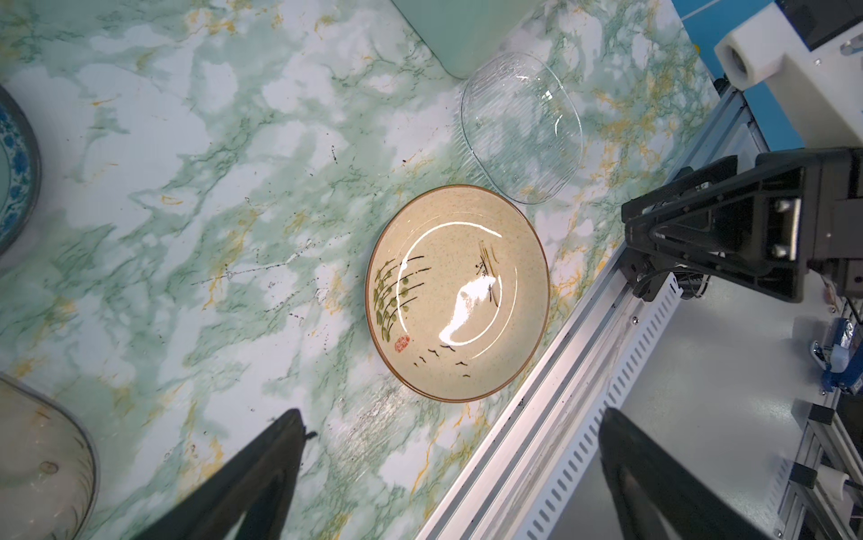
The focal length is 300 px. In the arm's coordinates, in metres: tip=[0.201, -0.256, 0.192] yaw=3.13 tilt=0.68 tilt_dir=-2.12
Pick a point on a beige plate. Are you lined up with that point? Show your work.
Beige plate: at (456, 278)
Going straight down, the gripper lands at: (372, 343)
Gap right in the image: about 0.083 m
Gap up in the image: about 0.047 m
Image right, in the arm's axes = (cos(yaw), sin(yaw)) = (cos(3.13), sin(3.13)) = (-1.000, 0.012)
Image up, in the arm's axes = (-sin(yaw), cos(yaw)) = (-0.012, -1.000)
Move = gap right * image right + gap up * image up = 0.083 * (-1.000, 0.012) + 0.047 * (-0.012, -1.000) = (-0.084, -0.046) m
Goal = tip + move = (0.201, -0.256) + (-0.084, -0.046) = (0.117, -0.302) m
Distance to move = sqrt((-0.084)^2 + (-0.046)^2) = 0.096 m
Lined up (within 0.02 m)? 0.096 >= 0.02, so no
